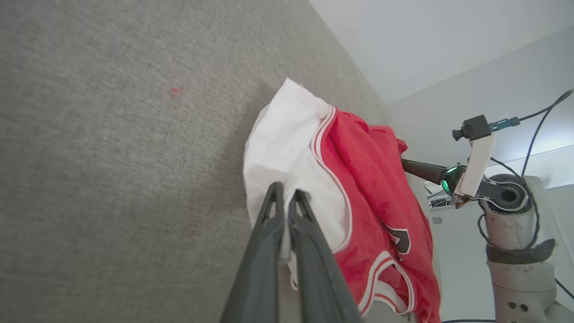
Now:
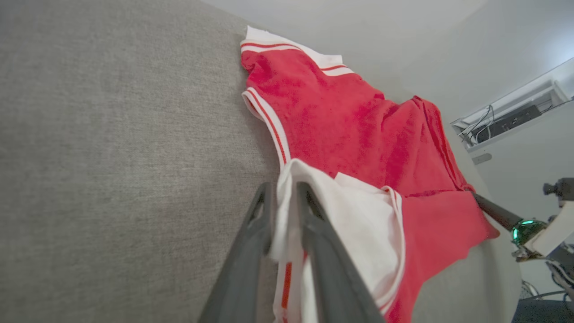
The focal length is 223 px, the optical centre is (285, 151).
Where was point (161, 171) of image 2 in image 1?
out of view
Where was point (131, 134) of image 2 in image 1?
out of view
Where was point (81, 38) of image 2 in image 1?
out of view
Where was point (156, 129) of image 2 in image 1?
out of view
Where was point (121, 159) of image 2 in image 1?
out of view
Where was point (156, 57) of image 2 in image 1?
out of view
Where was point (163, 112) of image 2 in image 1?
out of view
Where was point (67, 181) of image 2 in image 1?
out of view
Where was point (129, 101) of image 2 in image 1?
out of view
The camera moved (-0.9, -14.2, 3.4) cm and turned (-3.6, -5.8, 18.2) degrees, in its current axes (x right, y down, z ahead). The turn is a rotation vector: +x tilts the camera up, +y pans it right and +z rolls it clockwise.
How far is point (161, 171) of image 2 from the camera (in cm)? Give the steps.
Match in image 1: out of view, so can't triangulate
Depth by eye ≈ 13.4 cm
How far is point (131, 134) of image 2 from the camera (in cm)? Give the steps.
Match in image 1: out of view, so can't triangulate
Depth by eye ≈ 13.5 cm
